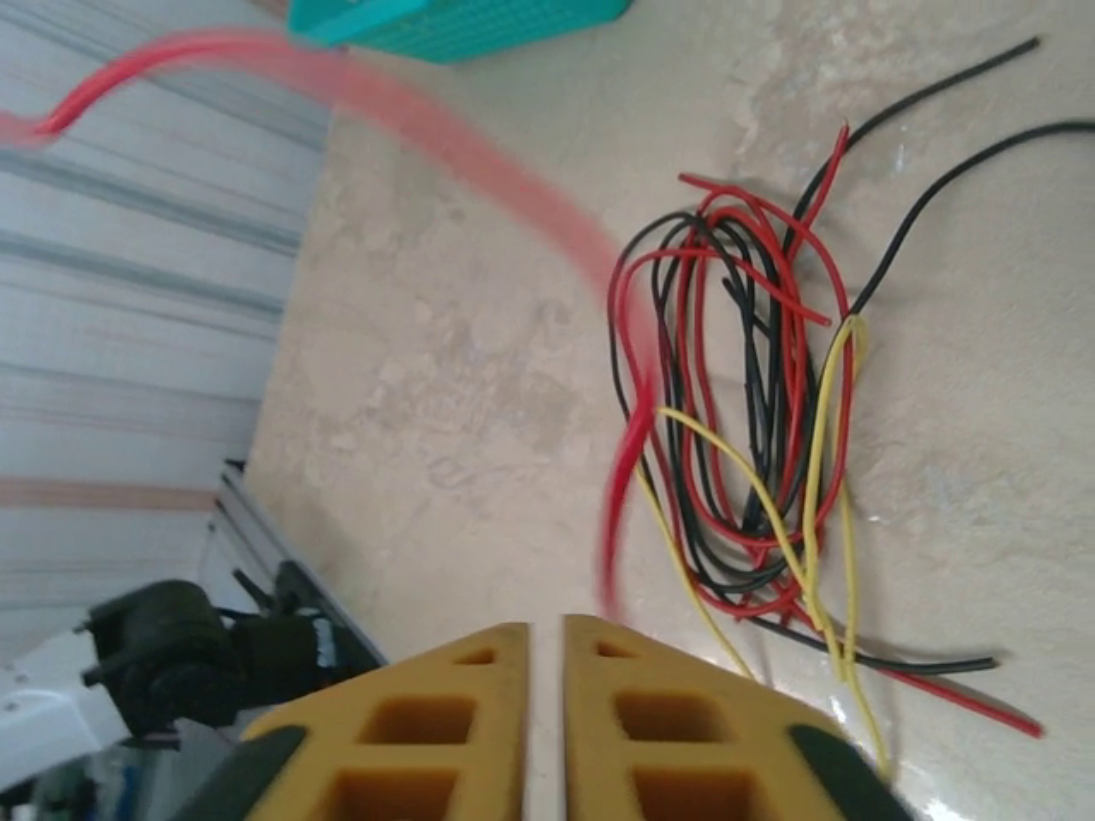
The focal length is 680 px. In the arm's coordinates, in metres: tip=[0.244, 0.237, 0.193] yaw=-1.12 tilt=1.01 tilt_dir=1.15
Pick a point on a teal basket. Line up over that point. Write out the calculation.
Teal basket: at (428, 29)
Going straight down, the gripper lands at: (957, 606)
Error right in the picture ≈ -0.218 m
Error up in the picture ≈ 0.323 m
Picture right, in the arm's axes = (cos(yaw), sin(yaw)) = (cos(-1.12), sin(-1.12)) = (0.436, -0.900)
Picture up, in the arm's axes = (-sin(yaw), cos(yaw)) = (0.900, 0.436)
Move = error right × picture right + error up × picture up = -0.218 × (0.436, -0.900) + 0.323 × (0.900, 0.436) = (0.196, 0.337) m
New position = tip + move = (0.244, 0.237) + (0.196, 0.337) = (0.440, 0.574) m
Length of the move = √(0.196² + 0.337²) = 0.390 m
Lined up already (within 0.02 m)? 0.390 ≥ 0.02, so no
